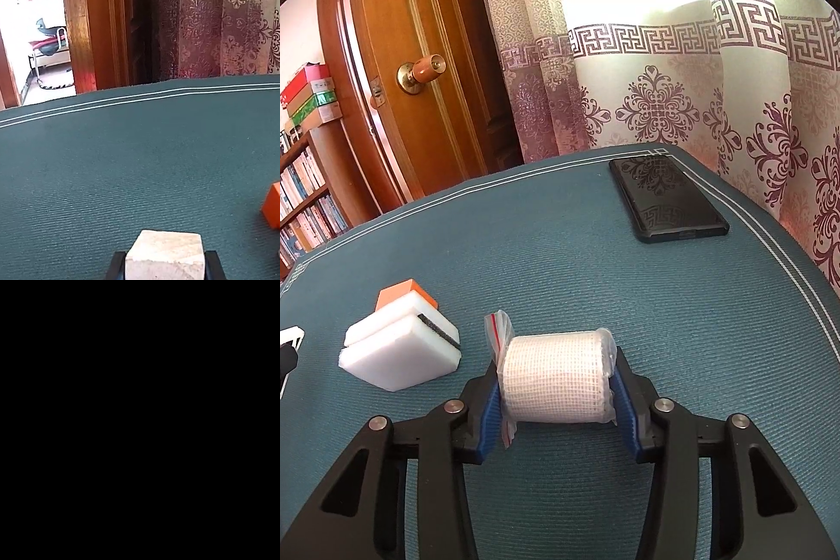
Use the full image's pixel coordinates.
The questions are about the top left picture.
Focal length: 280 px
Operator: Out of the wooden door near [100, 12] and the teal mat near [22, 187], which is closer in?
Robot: the teal mat
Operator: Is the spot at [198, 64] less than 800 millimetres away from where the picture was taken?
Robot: yes
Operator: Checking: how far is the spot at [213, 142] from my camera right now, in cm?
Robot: approximately 27.5 centimetres
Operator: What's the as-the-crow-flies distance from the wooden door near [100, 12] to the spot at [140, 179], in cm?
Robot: approximately 33.8 centimetres
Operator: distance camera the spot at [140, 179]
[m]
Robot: approximately 0.237 metres
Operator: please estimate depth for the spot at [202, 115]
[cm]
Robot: approximately 32.0 centimetres
